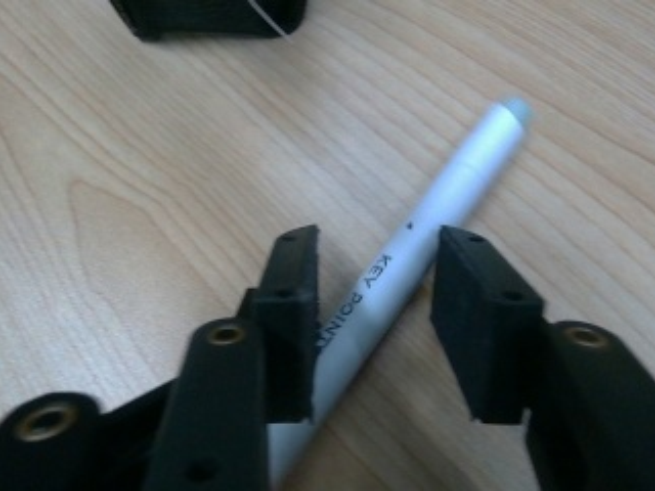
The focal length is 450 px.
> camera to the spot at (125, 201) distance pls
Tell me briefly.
The camera is 12.3 centimetres from the spot at (125, 201).
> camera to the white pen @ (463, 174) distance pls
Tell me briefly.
The camera is 11.7 centimetres from the white pen @ (463, 174).
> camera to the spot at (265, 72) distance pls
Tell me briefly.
The camera is 14.1 centimetres from the spot at (265, 72).
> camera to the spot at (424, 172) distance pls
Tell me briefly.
The camera is 12.6 centimetres from the spot at (424, 172).
